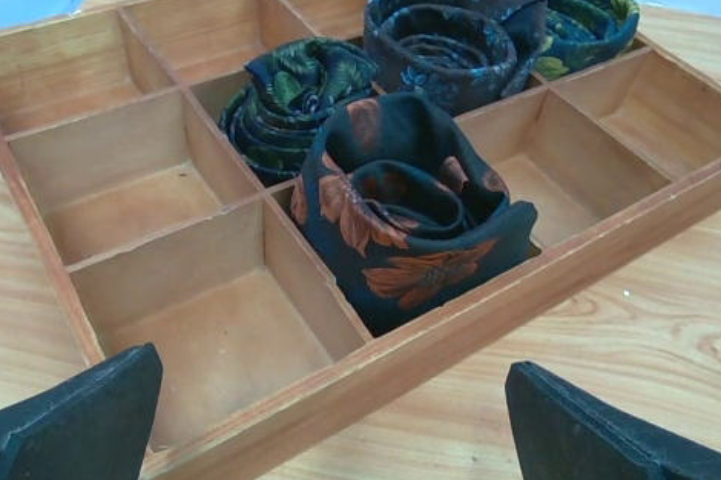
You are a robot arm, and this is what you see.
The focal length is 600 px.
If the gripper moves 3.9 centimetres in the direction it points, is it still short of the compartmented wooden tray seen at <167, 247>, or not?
yes
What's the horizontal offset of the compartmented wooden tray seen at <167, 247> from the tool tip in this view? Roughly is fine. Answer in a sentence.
The left/right gap between the gripper fingers and the compartmented wooden tray seen at <167, 247> measures 7 centimetres left.
